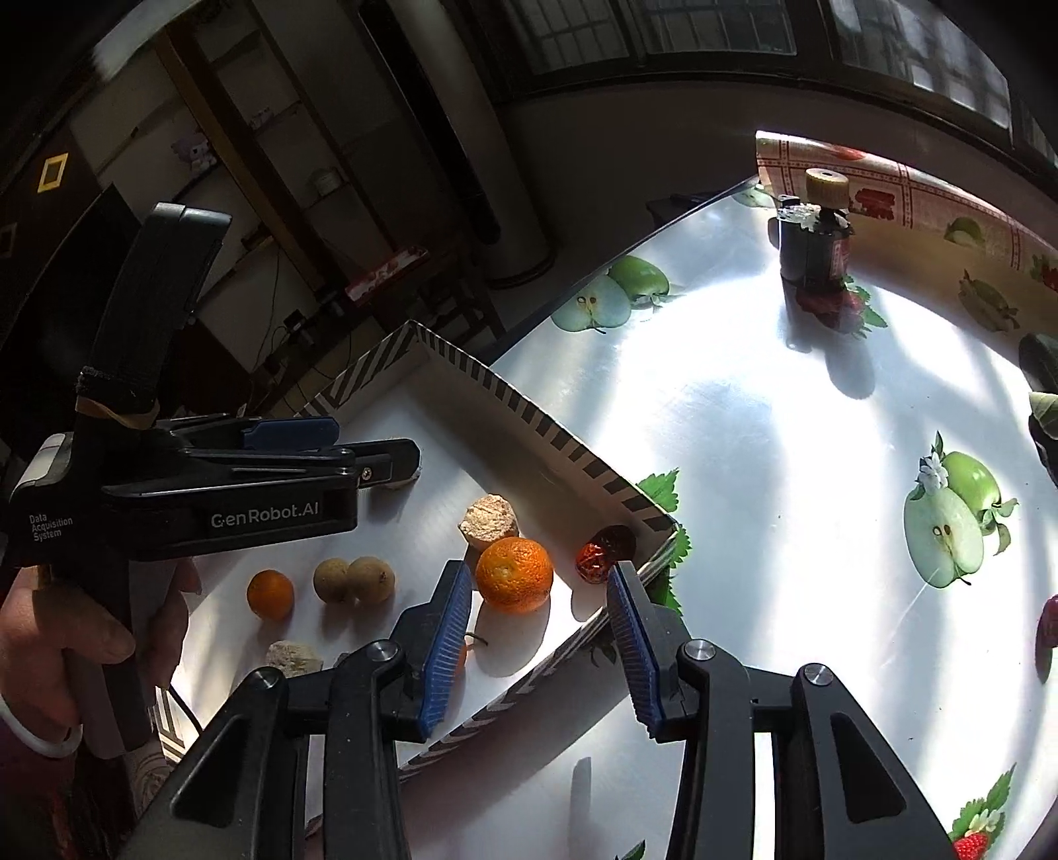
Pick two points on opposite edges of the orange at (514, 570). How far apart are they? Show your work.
Actual size: about 3.2 cm
Opposite edges: (514, 537), (514, 613)
Size in pixels = 613 - 537 = 76 px
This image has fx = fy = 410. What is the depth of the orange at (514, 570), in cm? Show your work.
Distance = focal length * actual size / size in pixels = 410 * 3.2 / 76 = 17.3 cm
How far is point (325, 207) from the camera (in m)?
1.303
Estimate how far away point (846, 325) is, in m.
0.206
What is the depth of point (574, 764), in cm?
13.6
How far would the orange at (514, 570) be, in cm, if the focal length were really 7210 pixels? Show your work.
Distance = focal length * actual size / size in pixels = 7210 * 3.2 / 76 = 303.6 cm
